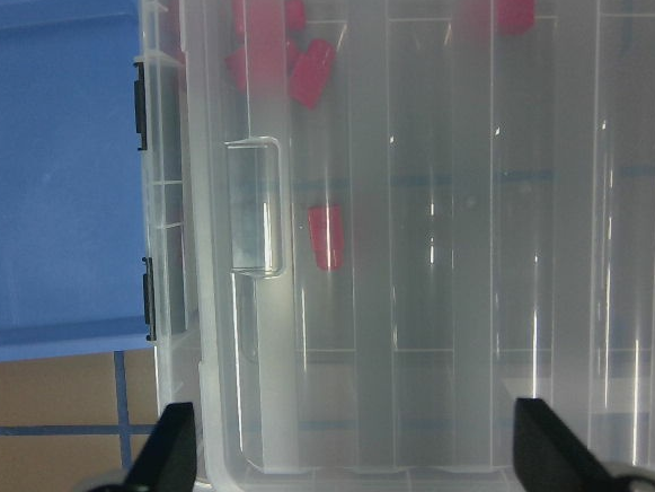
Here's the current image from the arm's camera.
**What's the planar correction from the current tool axis to the lid at (45, 240) (mm)?**
268 left and 2 up

**Does the TCP fall short of the lid at (45, 240) after 200 mm along its heading? (yes/no)**
yes

